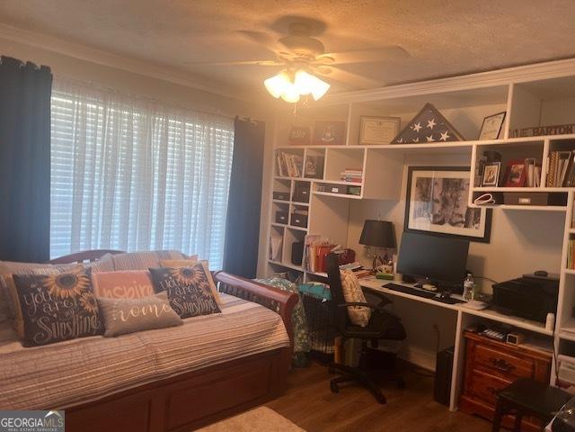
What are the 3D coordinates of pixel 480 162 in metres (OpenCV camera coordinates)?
(1.39, -0.39, 3.06)

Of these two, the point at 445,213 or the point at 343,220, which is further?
the point at 343,220

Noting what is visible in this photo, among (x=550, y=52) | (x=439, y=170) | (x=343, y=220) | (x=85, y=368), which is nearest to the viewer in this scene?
(x=85, y=368)

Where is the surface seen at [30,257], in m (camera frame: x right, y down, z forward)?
(-1.76, 0.29, 2.91)

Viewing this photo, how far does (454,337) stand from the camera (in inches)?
142

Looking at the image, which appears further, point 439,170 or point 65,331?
point 439,170

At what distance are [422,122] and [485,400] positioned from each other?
2.09m

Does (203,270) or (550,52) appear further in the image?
(203,270)

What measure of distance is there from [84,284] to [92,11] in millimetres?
1585

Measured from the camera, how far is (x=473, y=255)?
11.4 ft

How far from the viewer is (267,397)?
3.03 m

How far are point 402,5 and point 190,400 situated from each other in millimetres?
2457

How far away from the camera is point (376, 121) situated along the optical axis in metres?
3.76

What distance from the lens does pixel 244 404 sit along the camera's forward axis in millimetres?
2891

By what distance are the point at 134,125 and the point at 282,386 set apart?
7.67 ft

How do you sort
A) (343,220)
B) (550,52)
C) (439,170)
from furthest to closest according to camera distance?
(343,220), (439,170), (550,52)

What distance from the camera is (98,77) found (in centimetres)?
325

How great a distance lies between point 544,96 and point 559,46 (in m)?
0.72

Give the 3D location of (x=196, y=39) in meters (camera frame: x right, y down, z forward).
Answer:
(-0.59, -1.14, 2.74)

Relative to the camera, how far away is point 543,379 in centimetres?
265

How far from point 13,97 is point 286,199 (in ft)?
8.10

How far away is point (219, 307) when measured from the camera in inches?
121

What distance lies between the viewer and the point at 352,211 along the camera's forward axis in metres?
4.41
